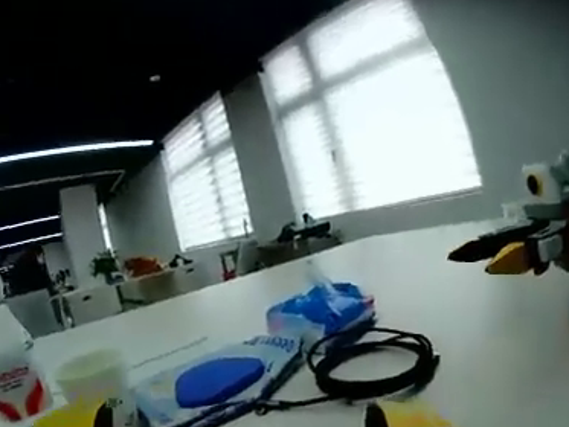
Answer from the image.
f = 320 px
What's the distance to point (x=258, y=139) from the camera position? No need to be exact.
3.4 m
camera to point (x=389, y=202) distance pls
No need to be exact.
2.5 m
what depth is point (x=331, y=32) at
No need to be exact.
2.7 m
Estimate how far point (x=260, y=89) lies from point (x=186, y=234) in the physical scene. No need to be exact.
2.4 m
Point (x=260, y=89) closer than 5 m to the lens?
yes
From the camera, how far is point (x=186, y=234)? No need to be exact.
4.7 m
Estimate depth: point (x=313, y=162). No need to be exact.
3.0 m
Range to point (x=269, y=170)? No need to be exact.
3.4 m
